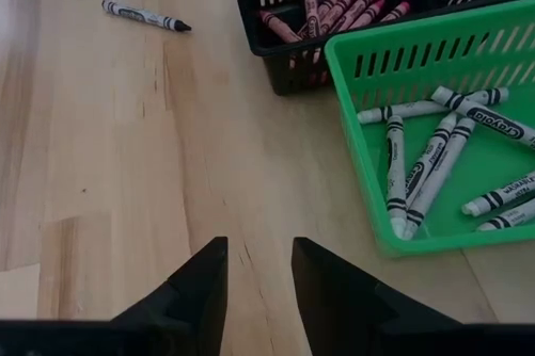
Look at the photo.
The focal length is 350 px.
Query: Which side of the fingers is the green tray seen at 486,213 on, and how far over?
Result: 121 mm to the right
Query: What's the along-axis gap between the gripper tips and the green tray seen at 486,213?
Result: 67 mm
